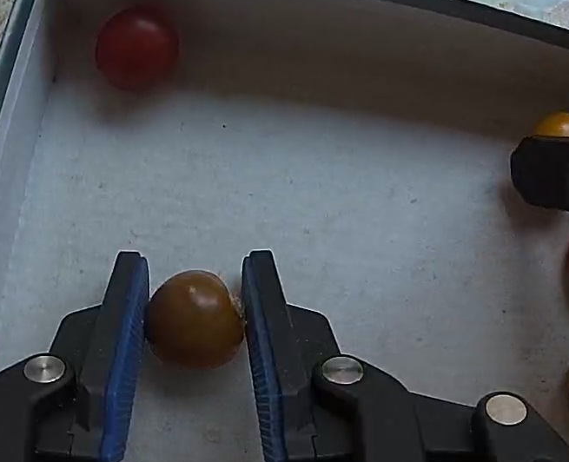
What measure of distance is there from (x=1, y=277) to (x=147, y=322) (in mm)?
41

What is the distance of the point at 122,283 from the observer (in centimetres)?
10.8

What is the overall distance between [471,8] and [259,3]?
0.178 ft

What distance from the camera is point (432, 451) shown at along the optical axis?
76 millimetres

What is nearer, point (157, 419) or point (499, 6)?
point (157, 419)

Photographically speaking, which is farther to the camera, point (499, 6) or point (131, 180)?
point (499, 6)

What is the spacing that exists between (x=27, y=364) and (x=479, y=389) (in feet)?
0.384

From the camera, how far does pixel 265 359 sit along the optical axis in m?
0.092

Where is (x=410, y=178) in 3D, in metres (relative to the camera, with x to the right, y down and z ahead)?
(0.035, -0.013, 0.145)

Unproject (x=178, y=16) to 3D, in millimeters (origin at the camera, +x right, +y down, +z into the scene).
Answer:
(-27, -55, 128)

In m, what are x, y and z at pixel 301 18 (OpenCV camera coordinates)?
(0.005, -0.053, 0.128)

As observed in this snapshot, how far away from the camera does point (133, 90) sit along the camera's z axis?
129 mm

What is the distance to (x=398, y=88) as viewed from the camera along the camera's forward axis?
14.7 centimetres

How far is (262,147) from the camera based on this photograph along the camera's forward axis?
13.9 cm

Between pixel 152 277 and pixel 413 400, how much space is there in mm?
75

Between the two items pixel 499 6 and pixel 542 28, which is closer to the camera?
pixel 542 28

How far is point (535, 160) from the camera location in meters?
0.134

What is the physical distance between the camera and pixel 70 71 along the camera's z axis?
13.3 centimetres

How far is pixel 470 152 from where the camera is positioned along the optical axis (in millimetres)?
149

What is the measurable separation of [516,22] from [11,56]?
12.5cm

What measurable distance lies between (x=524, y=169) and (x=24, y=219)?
13.5cm
